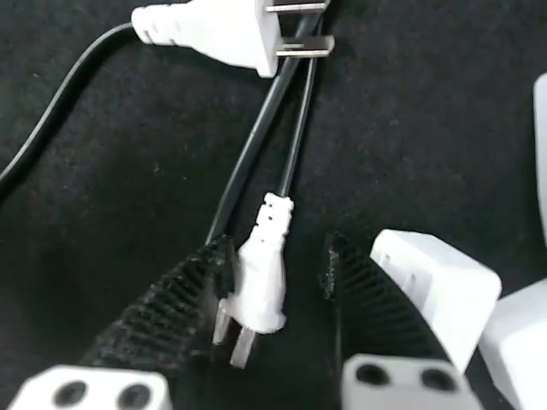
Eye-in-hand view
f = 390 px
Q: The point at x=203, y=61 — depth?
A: approx. 111 millimetres
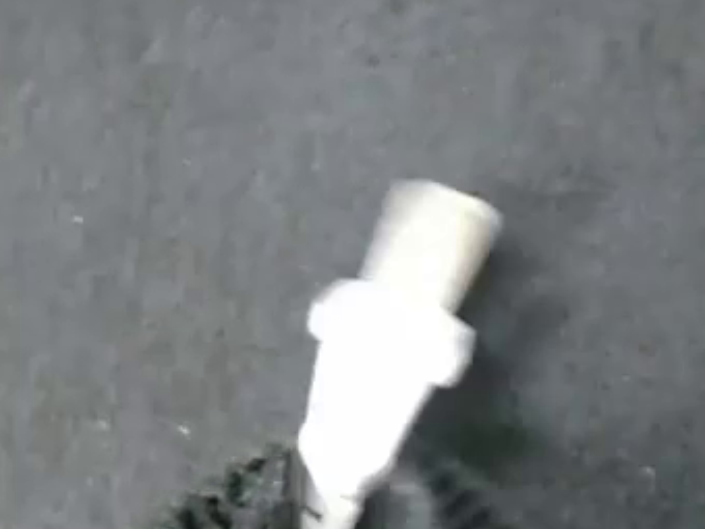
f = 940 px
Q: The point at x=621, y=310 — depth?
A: approx. 119 millimetres
